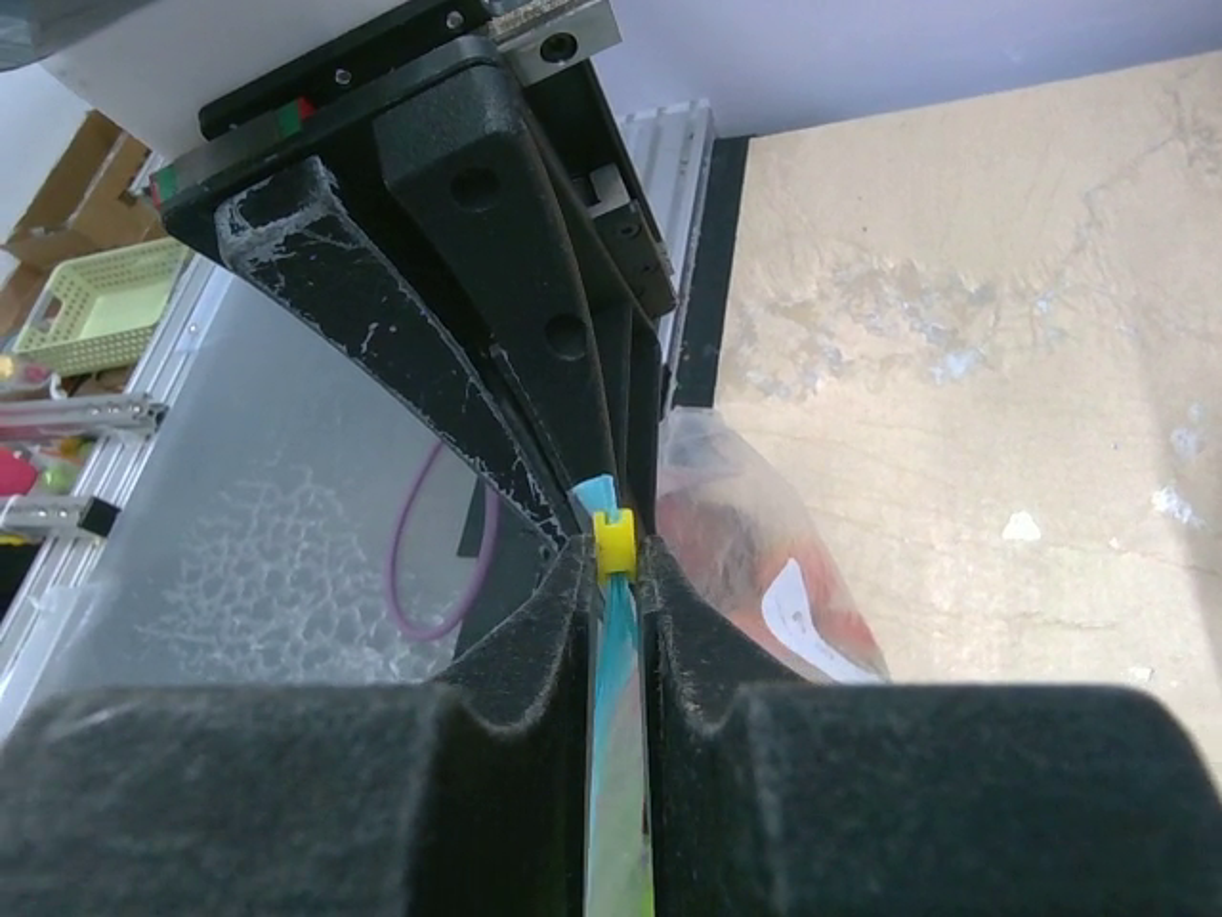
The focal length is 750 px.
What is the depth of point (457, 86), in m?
0.108
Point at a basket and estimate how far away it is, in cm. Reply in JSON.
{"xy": [100, 310], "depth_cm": 139.4}
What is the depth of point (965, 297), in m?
0.466
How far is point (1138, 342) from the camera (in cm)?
41.2
